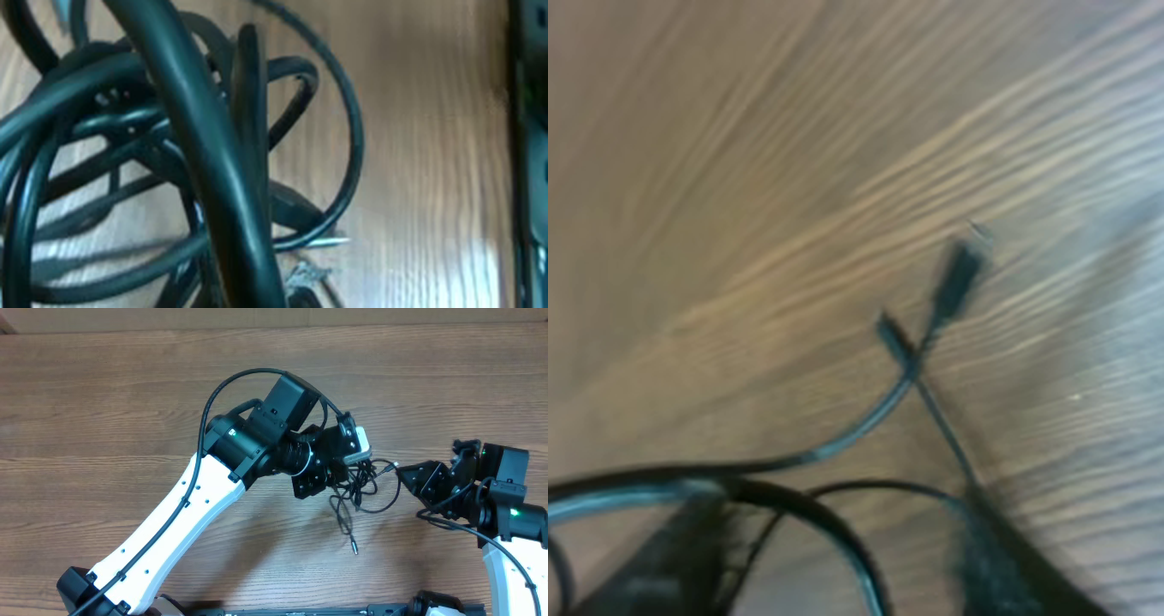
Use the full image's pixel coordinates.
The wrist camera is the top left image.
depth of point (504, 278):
0.399 m
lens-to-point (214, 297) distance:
0.087 m
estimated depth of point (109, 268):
0.357 m
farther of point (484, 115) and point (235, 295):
point (484, 115)
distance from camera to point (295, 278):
0.374 m
